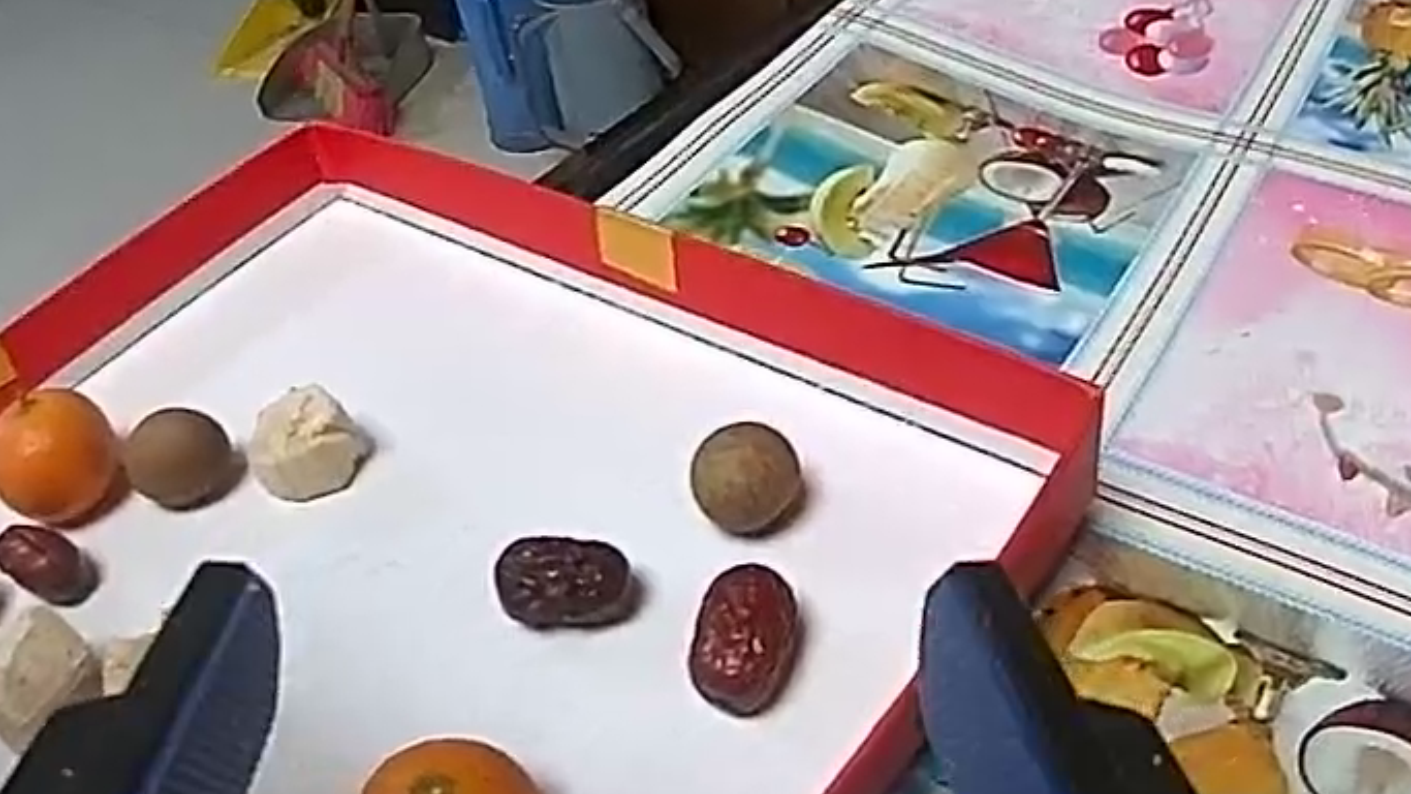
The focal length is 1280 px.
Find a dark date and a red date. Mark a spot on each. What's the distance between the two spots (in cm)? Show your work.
Dark date: pixel (544, 582), depth ≈ 23.4 cm
Red date: pixel (750, 619), depth ≈ 21.8 cm
Gap across the image ≈ 3.7 cm
Depth gap = 23.4 - 21.8 = 1.6 cm
Straight-line distance = √(gap across the image² + depth gap²) = √(3.7² + 1.6²) = 4.0 cm
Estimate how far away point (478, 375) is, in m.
0.312
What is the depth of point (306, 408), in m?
0.287
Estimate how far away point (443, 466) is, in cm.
28.7
